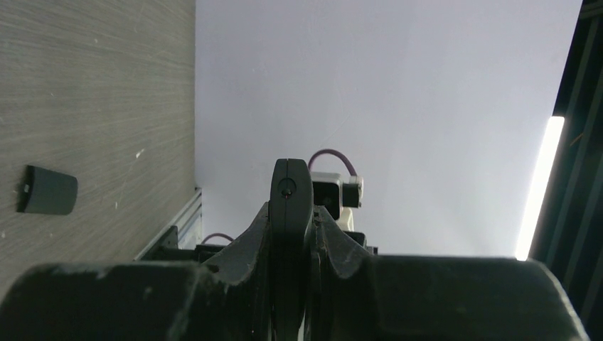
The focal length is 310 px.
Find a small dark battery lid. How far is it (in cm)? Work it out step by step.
Location: (49, 195)
Edge pixels: (45, 213), (53, 171)
Size in pixels = √((53 − 45)² + (213 − 171)²) = 43 px
True size ≈ 3.7 cm
Distance = focal length × true size / size in pixels = 310 × 3.7 / 43 = 26.7 cm
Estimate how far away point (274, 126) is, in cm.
77.0
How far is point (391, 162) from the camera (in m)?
0.813
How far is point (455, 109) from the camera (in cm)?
78.8
